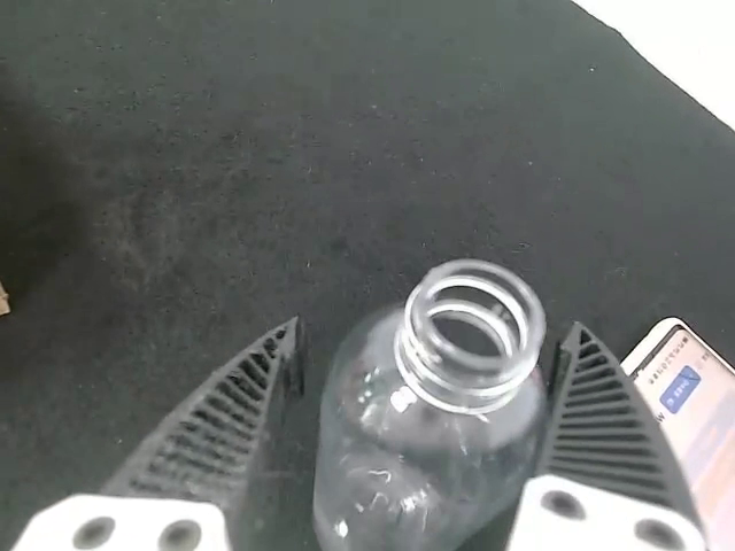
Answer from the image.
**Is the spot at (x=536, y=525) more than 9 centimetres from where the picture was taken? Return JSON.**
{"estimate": false}

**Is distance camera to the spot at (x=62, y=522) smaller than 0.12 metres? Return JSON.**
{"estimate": true}

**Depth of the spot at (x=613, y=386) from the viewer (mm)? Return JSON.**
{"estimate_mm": 105}

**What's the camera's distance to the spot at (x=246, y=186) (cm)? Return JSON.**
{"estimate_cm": 22}

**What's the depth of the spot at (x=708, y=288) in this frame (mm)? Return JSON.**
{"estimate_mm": 243}

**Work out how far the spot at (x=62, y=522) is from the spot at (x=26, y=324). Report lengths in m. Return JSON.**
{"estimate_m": 0.12}

